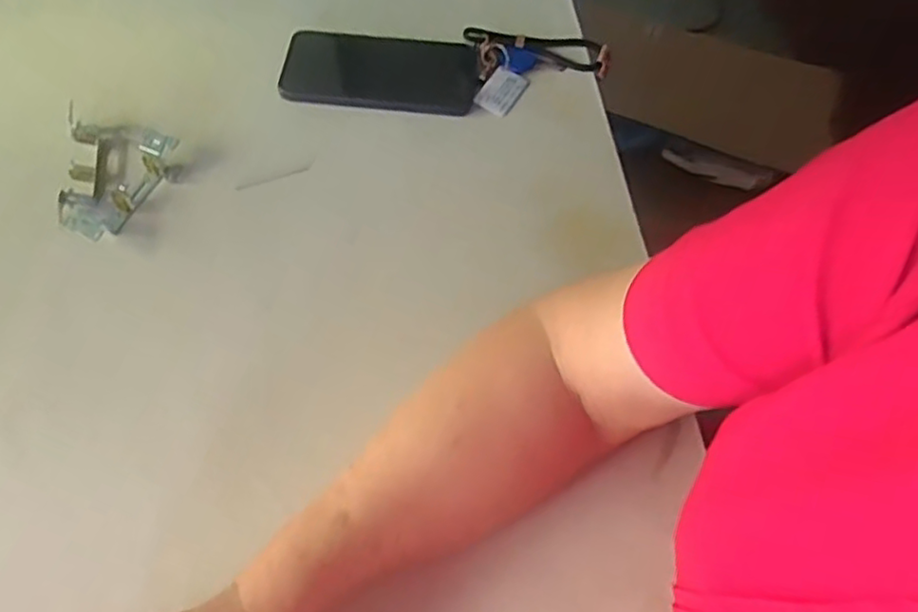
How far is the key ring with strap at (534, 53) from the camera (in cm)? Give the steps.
Endpoints: (464, 38), (610, 53)
Actual size ≈ 12.9 cm
Apparent size = √((610 - 464)² + (53 - 38)²) = 147 px
Focal length ≈ 650 px
Distance from the camera = focal length · actual size / apparent size = 650 · 12.9 / 147 = 57.0 cm
